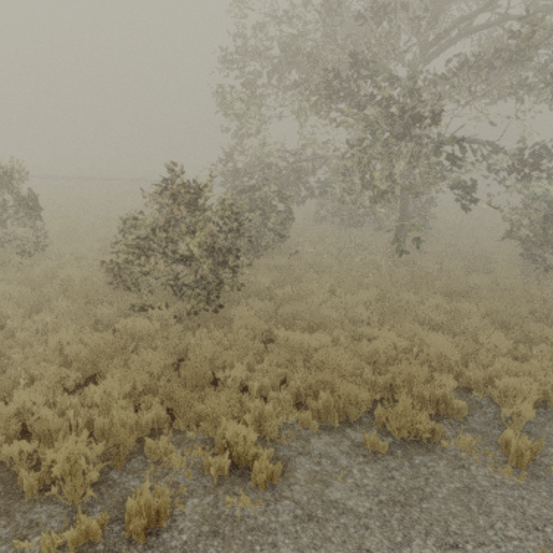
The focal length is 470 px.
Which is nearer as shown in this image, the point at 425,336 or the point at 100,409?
the point at 100,409

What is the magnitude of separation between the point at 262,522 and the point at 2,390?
404 cm

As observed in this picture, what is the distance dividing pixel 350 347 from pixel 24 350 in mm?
5799

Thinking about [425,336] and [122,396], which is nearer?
[122,396]

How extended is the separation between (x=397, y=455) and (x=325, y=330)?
3.84m

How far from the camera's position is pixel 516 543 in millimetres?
4977

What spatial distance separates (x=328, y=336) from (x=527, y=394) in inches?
124

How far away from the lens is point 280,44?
55.8 feet

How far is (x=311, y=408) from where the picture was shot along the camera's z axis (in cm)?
677

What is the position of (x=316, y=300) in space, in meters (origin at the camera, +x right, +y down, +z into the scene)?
(0.88, 0.60, 11.53)

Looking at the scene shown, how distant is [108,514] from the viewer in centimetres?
452

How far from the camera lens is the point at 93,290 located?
33.7 ft

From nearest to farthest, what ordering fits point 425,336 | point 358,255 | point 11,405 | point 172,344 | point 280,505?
point 280,505 → point 11,405 → point 172,344 → point 425,336 → point 358,255

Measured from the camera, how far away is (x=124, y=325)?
8732 mm

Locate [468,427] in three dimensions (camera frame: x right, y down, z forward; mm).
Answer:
(2631, 2130, 7032)

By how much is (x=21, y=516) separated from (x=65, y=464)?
653 millimetres

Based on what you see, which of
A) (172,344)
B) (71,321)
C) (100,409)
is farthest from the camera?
(71,321)

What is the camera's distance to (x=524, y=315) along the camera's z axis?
39.7ft

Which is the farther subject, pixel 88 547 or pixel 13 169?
pixel 13 169

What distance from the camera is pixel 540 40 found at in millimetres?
11270

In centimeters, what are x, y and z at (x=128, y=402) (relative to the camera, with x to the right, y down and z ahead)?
(-211, 178, 641)

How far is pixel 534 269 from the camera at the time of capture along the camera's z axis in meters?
16.8
